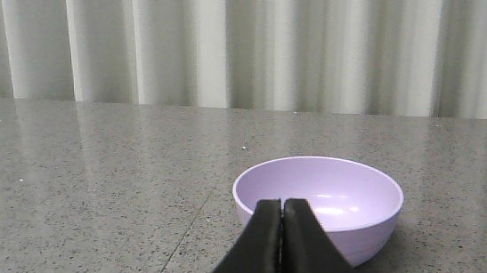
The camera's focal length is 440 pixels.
What's the distance between the gripper's fingertips and the round lavender plastic bowl, in cm?
=> 27.8 cm.
